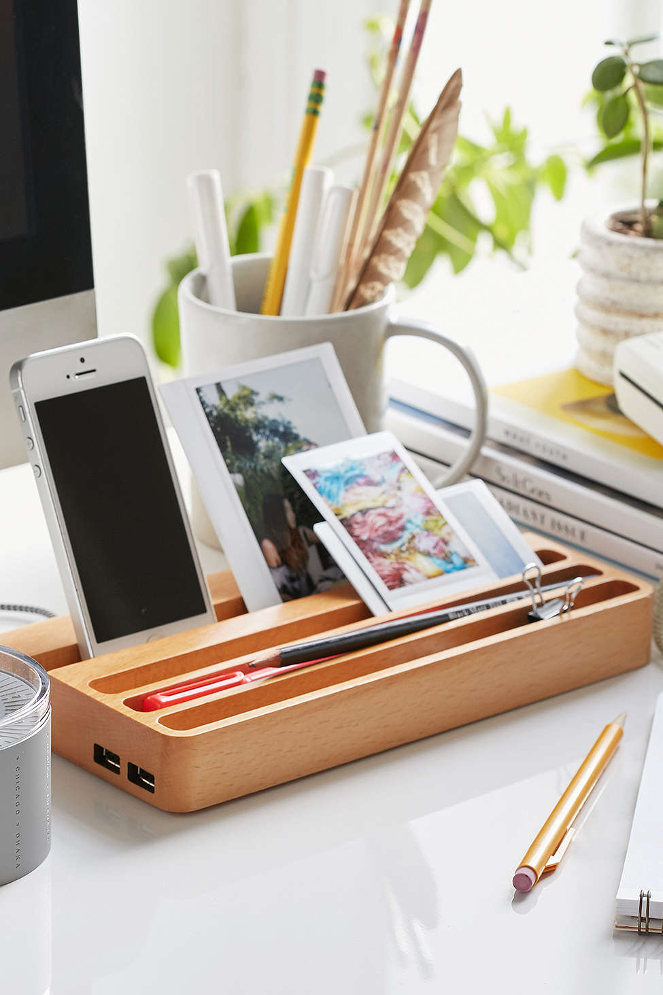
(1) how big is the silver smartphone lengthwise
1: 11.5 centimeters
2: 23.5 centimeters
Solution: 1
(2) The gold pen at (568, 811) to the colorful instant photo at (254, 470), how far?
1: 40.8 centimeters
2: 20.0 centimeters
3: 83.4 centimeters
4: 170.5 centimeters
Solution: 2
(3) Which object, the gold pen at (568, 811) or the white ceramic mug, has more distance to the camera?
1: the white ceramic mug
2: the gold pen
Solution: 1
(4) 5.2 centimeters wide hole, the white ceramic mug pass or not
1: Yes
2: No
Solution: 2
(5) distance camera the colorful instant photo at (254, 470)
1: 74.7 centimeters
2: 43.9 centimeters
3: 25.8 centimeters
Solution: 1
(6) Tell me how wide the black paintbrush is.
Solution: 0.7 centimeters
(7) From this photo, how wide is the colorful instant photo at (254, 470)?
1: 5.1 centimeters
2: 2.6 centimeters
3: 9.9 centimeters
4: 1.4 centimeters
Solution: 3
